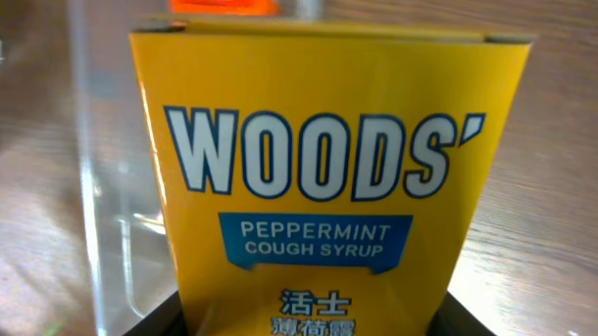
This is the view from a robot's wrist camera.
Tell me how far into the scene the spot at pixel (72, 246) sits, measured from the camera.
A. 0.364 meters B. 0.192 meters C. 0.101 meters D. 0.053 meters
A
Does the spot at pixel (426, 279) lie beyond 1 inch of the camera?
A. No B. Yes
B
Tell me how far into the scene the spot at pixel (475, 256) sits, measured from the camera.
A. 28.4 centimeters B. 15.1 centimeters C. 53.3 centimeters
A
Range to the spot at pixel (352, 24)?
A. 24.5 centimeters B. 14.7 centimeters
A
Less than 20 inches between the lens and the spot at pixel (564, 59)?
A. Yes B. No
A
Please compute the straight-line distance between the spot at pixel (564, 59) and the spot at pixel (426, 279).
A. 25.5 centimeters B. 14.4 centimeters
A
